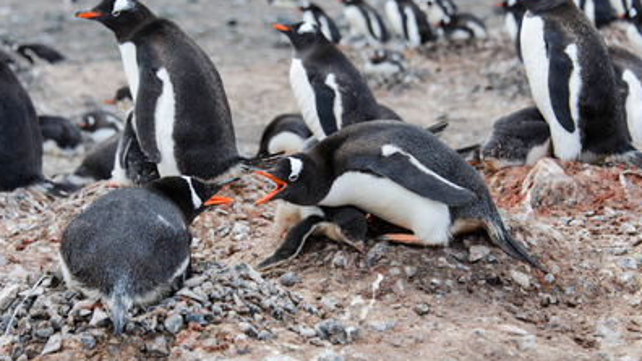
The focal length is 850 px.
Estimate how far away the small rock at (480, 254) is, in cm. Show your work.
Edges: (468, 253), (490, 253)
True span ≈ 10.2 cm
Span in the image = 490 - 468 = 22 px
Depth = focal length · true span / span in the image = 850 · 10.2 / 22 = 394.1 cm
